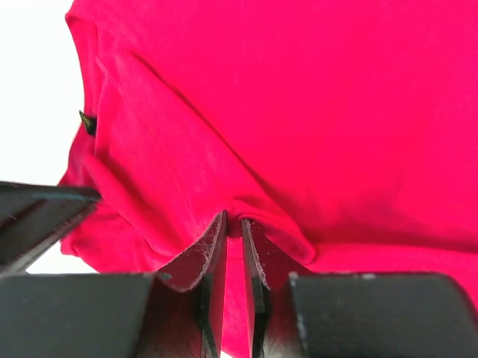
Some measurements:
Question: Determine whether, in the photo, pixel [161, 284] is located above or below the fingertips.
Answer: Below

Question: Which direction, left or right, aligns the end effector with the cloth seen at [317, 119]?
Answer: Right

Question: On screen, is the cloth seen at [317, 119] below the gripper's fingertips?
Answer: No

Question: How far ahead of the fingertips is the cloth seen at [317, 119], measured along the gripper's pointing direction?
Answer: Roughly 0.034 m

